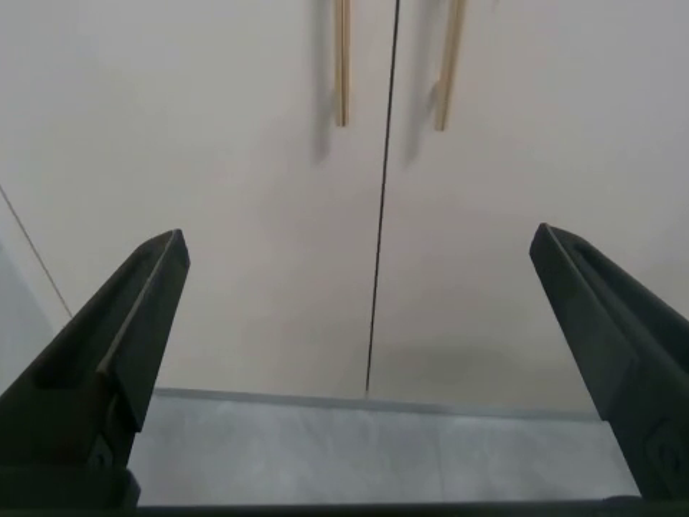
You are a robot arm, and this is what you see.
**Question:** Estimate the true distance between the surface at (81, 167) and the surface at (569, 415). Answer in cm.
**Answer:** About 82.2 centimeters apart.

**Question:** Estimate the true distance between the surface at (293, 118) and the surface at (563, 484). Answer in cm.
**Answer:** About 70.4 centimeters apart.

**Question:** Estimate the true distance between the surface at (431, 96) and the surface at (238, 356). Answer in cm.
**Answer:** About 43.4 centimeters apart.

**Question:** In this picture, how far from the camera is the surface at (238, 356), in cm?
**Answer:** The surface at (238, 356) sits about 65.4 centimeters away.

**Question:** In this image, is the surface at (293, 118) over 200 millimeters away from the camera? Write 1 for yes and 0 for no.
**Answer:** 1

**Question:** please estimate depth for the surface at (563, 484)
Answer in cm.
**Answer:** I'd estimate 75.1 centimeters.

